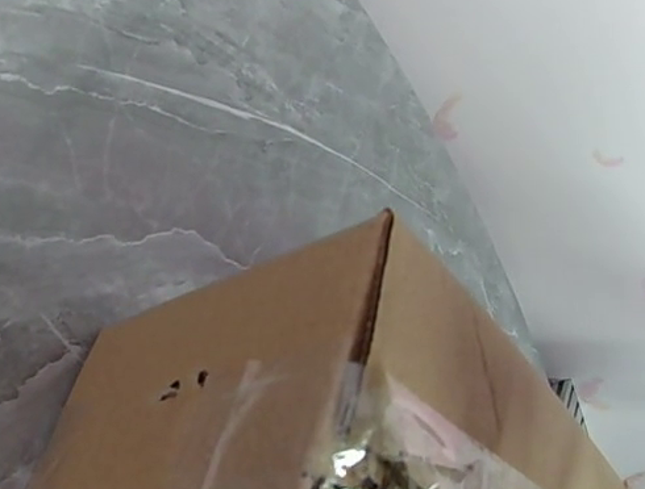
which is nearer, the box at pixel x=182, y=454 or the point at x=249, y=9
the box at pixel x=182, y=454

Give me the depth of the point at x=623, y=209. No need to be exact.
approx. 56 cm

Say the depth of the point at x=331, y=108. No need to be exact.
approx. 43 cm

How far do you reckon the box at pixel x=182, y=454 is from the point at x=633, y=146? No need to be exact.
approx. 58 cm

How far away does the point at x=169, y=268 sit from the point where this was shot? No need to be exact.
approx. 28 cm

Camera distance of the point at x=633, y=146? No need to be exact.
approx. 53 cm

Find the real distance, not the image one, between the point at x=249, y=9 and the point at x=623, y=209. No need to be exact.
approx. 45 cm

